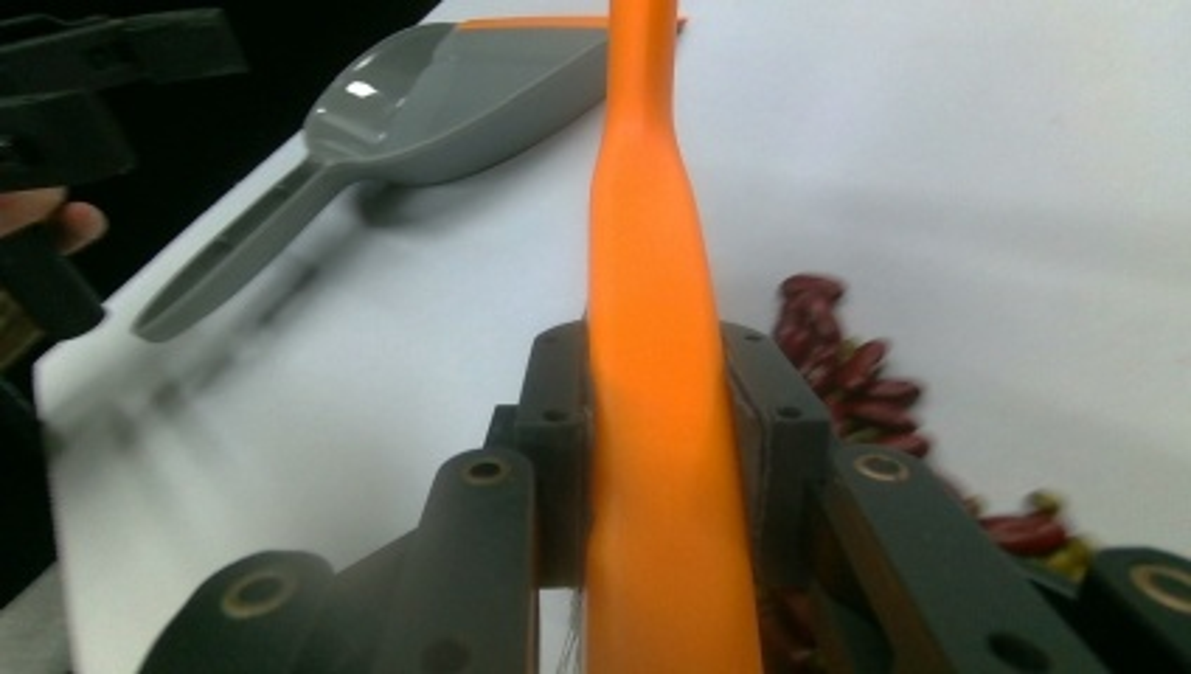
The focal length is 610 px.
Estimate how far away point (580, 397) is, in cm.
8.3
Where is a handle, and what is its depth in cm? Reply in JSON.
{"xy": [259, 234], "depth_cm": 25.0}
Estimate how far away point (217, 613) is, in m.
0.054
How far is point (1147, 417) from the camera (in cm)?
11.4
